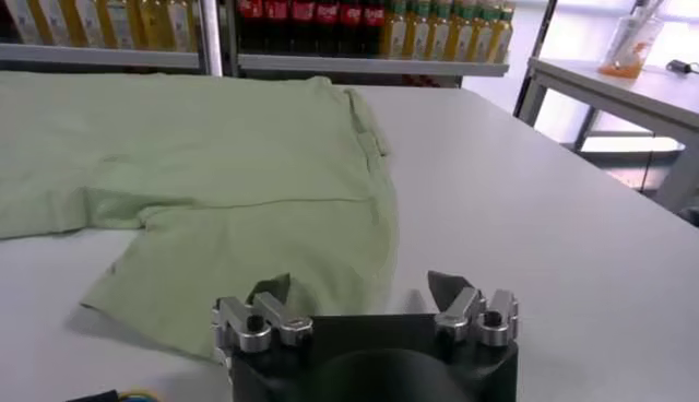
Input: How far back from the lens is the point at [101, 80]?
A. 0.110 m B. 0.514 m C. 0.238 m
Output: B
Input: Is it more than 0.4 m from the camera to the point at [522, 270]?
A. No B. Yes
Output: A
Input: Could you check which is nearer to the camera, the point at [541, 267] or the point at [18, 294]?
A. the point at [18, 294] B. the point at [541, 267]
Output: A
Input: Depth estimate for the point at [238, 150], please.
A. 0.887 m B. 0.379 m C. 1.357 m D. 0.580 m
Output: B
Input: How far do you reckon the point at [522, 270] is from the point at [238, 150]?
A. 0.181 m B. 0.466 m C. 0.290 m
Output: C
